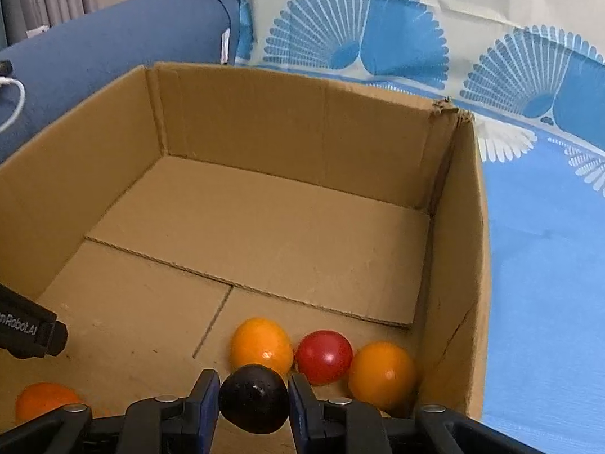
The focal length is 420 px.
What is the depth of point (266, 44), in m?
0.567
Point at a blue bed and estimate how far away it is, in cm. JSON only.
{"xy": [596, 328], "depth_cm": 27.7}
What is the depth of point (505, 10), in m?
0.411
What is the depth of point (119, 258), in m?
0.317
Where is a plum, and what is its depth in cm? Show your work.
Location: (254, 397)
Opposite edges: (254, 364), (254, 434)
Apparent span = 434 - 364 = 70 px
Real span: about 2.3 cm
Distance = focal length * real span / apparent span = 420 * 2.3 / 70 = 13.8 cm
